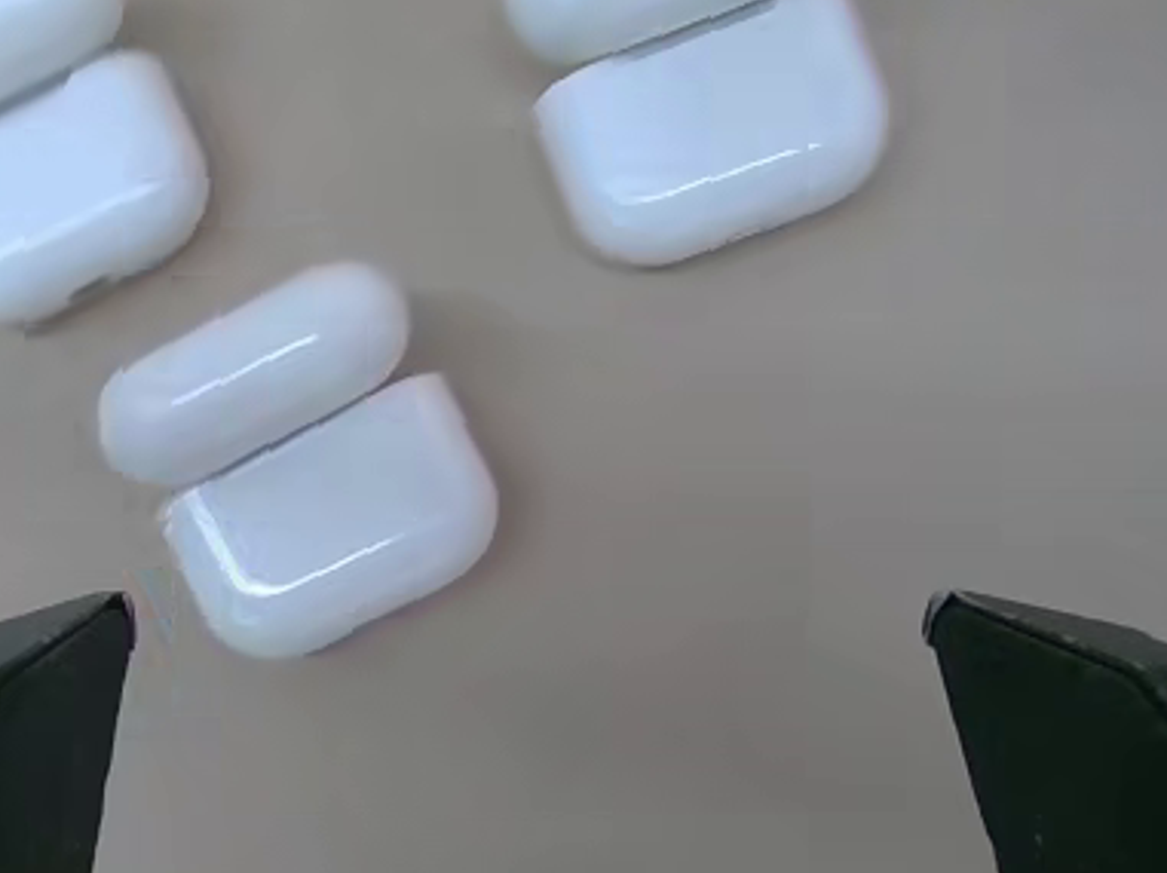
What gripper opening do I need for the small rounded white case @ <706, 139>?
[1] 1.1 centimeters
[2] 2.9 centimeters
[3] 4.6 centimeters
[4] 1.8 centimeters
2
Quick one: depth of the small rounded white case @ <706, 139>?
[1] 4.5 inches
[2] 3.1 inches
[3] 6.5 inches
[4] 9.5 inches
3
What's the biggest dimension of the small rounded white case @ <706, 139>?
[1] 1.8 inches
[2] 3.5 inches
1
